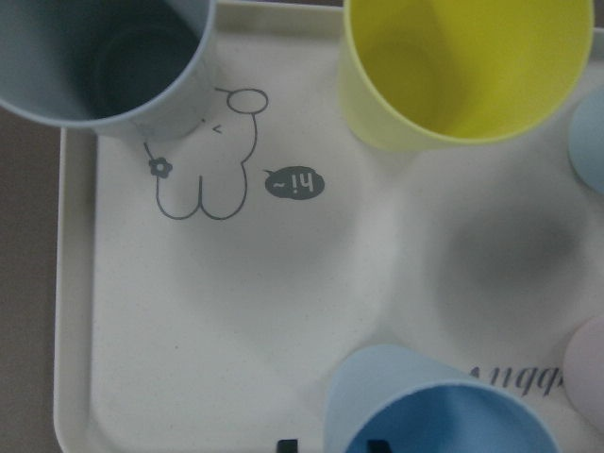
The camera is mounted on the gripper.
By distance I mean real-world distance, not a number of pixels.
the point at x=427, y=313 distance from the point at x=540, y=159: 9.5 cm
range delta the point at x=427, y=313 minus the point at x=496, y=83: 4.1 cm
the point at x=318, y=356 z distance from camera: 21.2 cm
